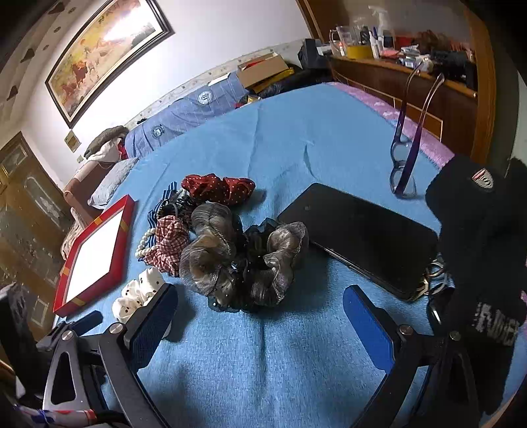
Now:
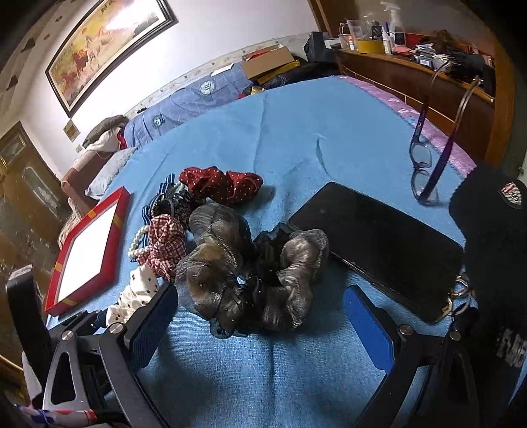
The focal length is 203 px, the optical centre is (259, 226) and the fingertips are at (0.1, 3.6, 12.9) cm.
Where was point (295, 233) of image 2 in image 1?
[280, 226]
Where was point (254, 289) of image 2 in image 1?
[244, 269]
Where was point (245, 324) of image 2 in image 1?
[237, 299]
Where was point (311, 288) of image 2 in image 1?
[292, 269]
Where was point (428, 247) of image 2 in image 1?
[403, 235]
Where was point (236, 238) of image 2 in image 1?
[230, 230]
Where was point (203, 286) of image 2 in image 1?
[203, 268]
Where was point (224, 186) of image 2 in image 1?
[221, 190]
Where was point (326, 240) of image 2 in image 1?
[305, 230]
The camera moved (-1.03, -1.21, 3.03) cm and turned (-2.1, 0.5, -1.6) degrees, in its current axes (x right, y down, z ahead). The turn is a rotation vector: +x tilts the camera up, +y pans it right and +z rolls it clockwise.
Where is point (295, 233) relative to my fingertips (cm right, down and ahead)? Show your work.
Match in image 1: (280, 226)
Lens distortion: small
Corrected for the turn = (280, 226) rotated by (2.1, -0.5, 1.6) degrees = (278, 219)
Shift in x = 278 - 295 = -17 px
Pixels from centre = 278 - 259 = 19 px
Depth = (focal length × move right - pixels from centre × move ahead) / shift = (203 × (-1.03) - 19 × 3.03) / (-17) = (-209.09 - 57.57) / (-17) = -266.66 / (-17) = 15.7 cm
Right of the camera = (x - centre x) × depth / focal length = (295 - 259) × 15.7 / 203 = 2.8 cm
Down from the camera = (y - centre y) × depth / focal length = (233 - 226) × 15.7 / 203 = 0.5 cm
Offset = (right, down, depth) - fingertips = (2.8, 0.5, 15.7) - (0.1, 3.6, 12.9) = (2.7, -3.1, 2.8) cm
Is that point where the fingertips would close? no
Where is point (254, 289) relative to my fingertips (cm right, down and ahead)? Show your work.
Match in image 1: (244, 269)
Lens distortion: too large to triangulate
Depth ≈ 12.1 cm
Right of the camera ≈ -0.4 cm
Down from the camera ≈ 3.9 cm
Offset = (right, down, depth) - fingertips = (-0.4, 3.9, 12.1) - (0.1, 3.6, 12.9) = (-0.5, 0.3, -0.8) cm
Is that point where the fingertips would close? yes
